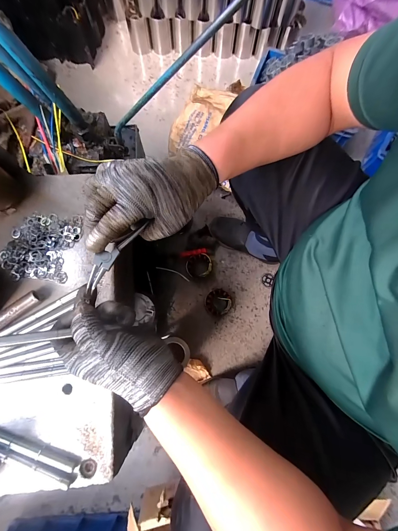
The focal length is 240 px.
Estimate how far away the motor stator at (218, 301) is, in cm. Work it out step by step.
Endpoints: (218, 288), (218, 317)
Physical size ≈ 9.4 cm
Apparent size = 317 - 288 = 29 px
Distance = focal length · physical size / apparent size = 240 · 9.4 / 29 = 77.8 cm
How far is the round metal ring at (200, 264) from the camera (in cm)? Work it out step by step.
Endpoints: (185, 266), (212, 266)
Physical size ≈ 9.1 cm
Apparent size = 212 - 185 = 27 px
Distance = focal length · physical size / apparent size = 240 · 9.1 / 27 = 80.9 cm
